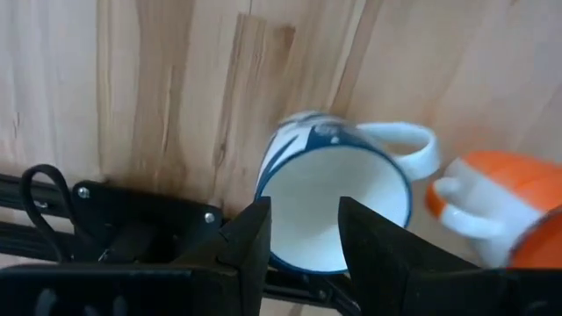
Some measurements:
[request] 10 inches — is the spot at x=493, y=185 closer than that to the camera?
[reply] yes
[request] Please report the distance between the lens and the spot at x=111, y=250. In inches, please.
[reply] 8.4 inches
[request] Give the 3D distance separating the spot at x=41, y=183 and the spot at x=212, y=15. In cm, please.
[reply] 21.6 centimeters
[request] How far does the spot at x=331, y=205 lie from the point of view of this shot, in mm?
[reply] 152 millimeters
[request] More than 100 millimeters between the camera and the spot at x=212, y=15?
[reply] yes
